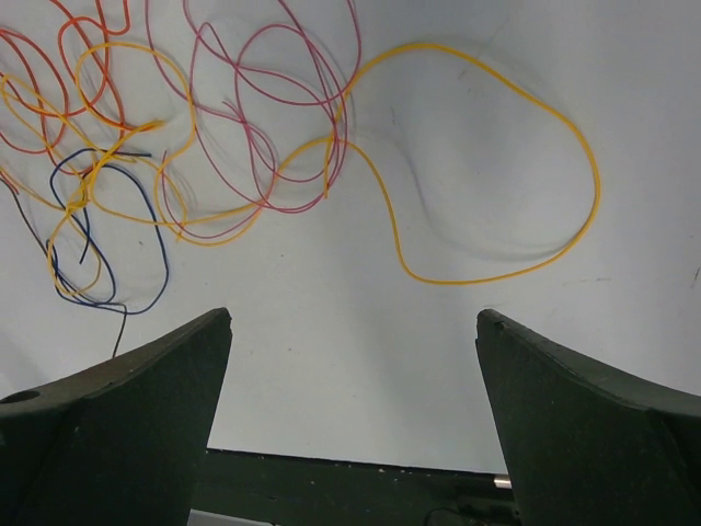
* **3D dist point (x=656, y=370) to point (x=141, y=115) (centimetres):** 35.4
* **distance camera to point (x=656, y=370) (centimetres):** 25.0
* **point (x=469, y=328) depth value (centimetres):** 27.7
* **point (x=571, y=330) distance from point (x=456, y=447) (centimetres):** 14.5
* **farther from camera (point (x=141, y=115) vs point (x=117, y=241)):** point (x=117, y=241)
* **estimated depth of point (x=571, y=330) (centimetres):** 25.4
